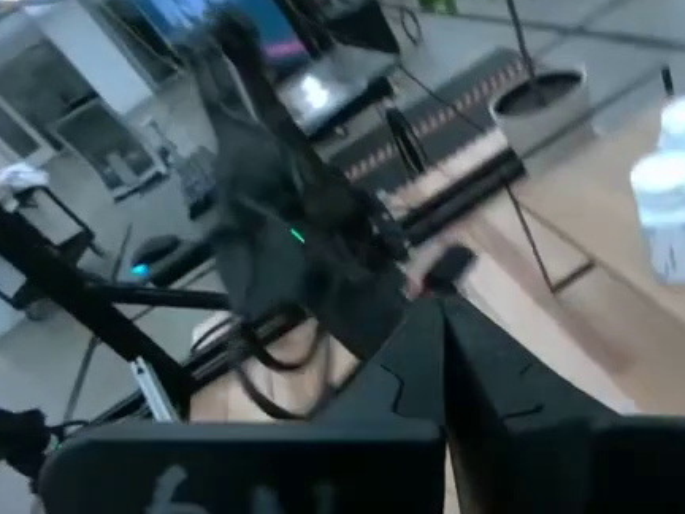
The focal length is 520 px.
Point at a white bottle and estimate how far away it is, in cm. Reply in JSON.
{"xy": [663, 173], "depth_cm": 33.2}
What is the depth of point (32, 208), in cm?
390.1
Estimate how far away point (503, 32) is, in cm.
394.2
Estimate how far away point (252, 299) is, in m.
0.342
